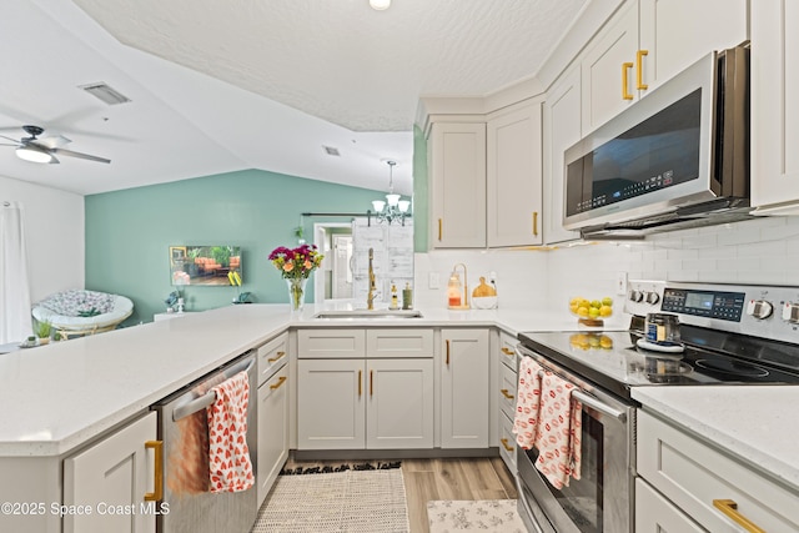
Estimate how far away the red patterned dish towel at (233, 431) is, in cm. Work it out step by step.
Edges: (228, 378), (233, 492)
True size ≈ 36.4 cm
Size in pixels = sqrt((233 - 228)^2 + (492 - 378)^2) = 114 px
Focal length ≈ 410 px
Distance = focal length * true size / size in pixels = 410 * 36.4 / 114 = 130.9 cm
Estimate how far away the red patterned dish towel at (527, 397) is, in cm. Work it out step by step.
Edges: (532, 358), (523, 448)
True size ≈ 33.5 cm
Size in pixels = sqrt((532 - 523)^2 + (448 - 358)^2) = 90 px
Distance = focal length * true size / size in pixels = 410 * 33.5 / 90 = 152.6 cm
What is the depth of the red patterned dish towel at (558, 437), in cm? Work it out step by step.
Edges: (560, 377), (557, 489)
True size ≈ 35.9 cm
Size in pixels = sqrt((560 - 557)^2 + (489 - 377)^2) = 112 px
Distance = focal length * true size / size in pixels = 410 * 35.9 / 112 = 131.4 cm
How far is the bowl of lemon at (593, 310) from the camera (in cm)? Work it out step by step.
Edges: (569, 309), (612, 309)
True size ≈ 22.5 cm
Size in pixels = 612 - 569 = 43 px
Distance = focal length * true size / size in pixels = 410 * 22.5 / 43 = 214.5 cm
